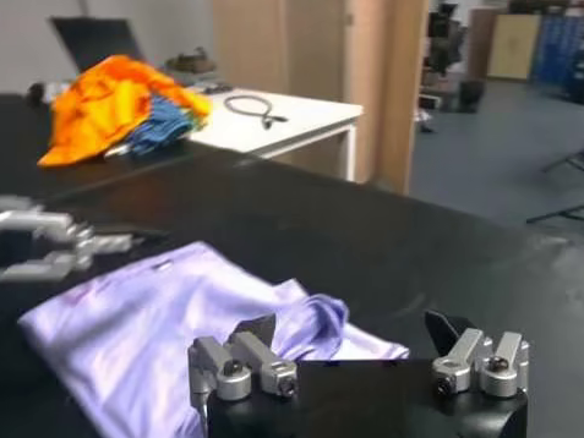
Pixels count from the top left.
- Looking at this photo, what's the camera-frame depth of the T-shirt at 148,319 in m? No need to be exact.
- Maybe 0.4 meters.
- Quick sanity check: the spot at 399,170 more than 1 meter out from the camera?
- yes
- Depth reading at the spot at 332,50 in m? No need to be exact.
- 2.0 meters from the camera.
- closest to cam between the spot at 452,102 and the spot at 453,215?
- Pretty sure it's the spot at 453,215.
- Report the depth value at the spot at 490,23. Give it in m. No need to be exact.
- Close to 6.3 meters.
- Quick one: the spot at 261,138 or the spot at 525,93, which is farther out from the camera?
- The spot at 525,93 is the farther one.
